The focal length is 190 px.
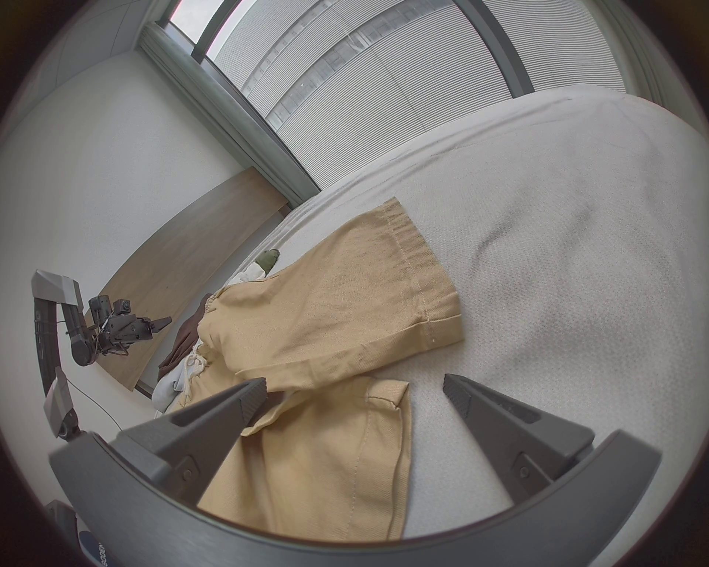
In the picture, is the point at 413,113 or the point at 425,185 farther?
the point at 413,113

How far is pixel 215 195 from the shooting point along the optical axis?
0.95m

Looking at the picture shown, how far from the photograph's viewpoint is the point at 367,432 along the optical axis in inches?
3.10

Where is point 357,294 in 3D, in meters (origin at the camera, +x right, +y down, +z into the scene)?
(0.003, 0.008, 0.147)

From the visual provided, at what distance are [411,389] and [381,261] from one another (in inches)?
4.29

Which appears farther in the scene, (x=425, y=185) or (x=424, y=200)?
(x=425, y=185)

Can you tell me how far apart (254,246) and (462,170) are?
1.22m

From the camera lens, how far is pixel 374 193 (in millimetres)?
363

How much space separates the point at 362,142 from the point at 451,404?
1.27 metres

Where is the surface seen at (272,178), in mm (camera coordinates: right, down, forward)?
(-571, -746, 1187)

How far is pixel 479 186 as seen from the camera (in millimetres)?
163

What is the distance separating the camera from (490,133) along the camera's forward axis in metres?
0.25

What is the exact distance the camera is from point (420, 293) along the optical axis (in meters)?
0.11

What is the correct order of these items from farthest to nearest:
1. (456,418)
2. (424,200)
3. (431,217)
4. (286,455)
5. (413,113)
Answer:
(413,113) → (424,200) → (431,217) → (286,455) → (456,418)

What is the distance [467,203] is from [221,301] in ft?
1.51

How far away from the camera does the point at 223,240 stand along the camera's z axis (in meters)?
0.95

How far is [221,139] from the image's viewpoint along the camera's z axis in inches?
39.93

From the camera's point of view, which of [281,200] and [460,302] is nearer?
[460,302]

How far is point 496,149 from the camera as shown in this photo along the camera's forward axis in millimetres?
194

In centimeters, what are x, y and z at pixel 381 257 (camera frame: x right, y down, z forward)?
(2.5, -2.4, 17.0)

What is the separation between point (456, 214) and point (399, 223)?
0.197ft

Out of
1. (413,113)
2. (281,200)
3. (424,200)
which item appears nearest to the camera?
(424,200)

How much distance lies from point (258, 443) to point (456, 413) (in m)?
0.14
